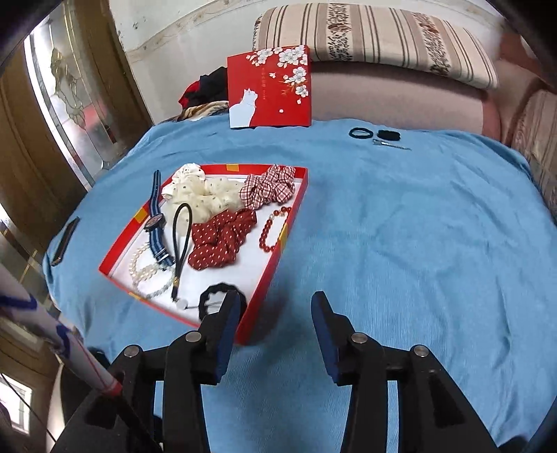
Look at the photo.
Q1. Pixel (x=453, y=179) closer than 200 mm to the lens? (yes/no)
A1. No.

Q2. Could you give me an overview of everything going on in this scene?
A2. A robot gripper is held over a bed covered with a blue sheet, where an open red and white box holds scrunchies, beads and other accessories. A red panel with white flowers stands behind it, and a few small dark items lie on the sheet. A striped cushion rests along the far side of the bed.

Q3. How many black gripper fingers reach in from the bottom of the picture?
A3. There are two black gripper fingers.

Q4. Report the depth value at the spot at pixel (x=155, y=221).
A4. About 304 mm.

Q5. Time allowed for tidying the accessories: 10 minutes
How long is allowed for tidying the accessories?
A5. The time allowed for tidying the accessories is 10 minutes.

Q6. camera to the red tray at pixel (x=259, y=299) distance pls
A6. About 204 mm.

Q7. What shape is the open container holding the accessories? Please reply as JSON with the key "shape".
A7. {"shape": "rectangular"}

Q8. Need the farther of the spot at pixel (x=244, y=111) and the spot at pixel (x=389, y=144) from the camera.
A8. The spot at pixel (x=244, y=111).

